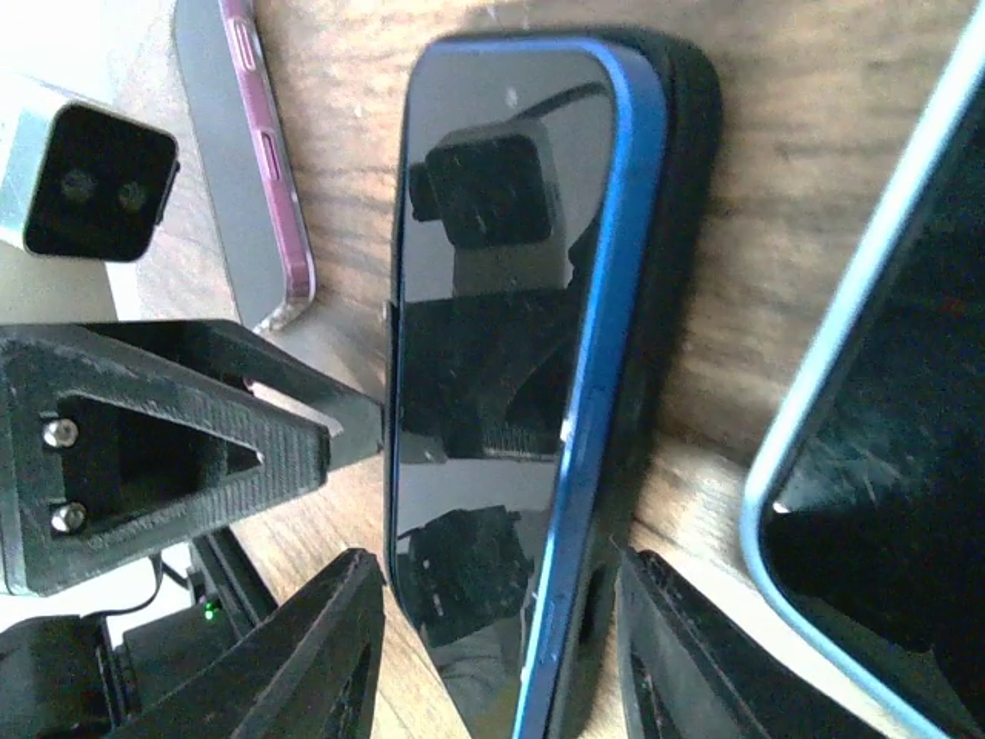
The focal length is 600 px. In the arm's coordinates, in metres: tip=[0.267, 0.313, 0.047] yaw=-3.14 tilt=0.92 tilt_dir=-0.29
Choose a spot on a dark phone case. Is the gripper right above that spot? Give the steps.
Dark phone case: pixel (688, 77)
Spot straight below the gripper: (566, 557)
Gap right in the picture: about 0.014 m
Gap up in the picture: about 0.075 m
Picture right, in the arm's axes = (cos(yaw), sin(yaw)) = (cos(-3.14), sin(-3.14)) = (-1.000, -0.002)
Picture up, in the arm's axes = (-sin(yaw), cos(yaw)) = (0.002, -1.000)
Move = gap right * picture right + gap up * picture up = 0.014 * (-1.000, -0.002) + 0.075 * (0.002, -1.000) = (-0.014, -0.075) m
New position = tip + move = (0.267, 0.313) + (-0.014, -0.075) = (0.253, 0.238) m
Distance to move = sqrt((-0.014)^2 + (-0.075)^2) = 0.076 m
Lined up (within 0.02 m)? 0.076 >= 0.02, so no
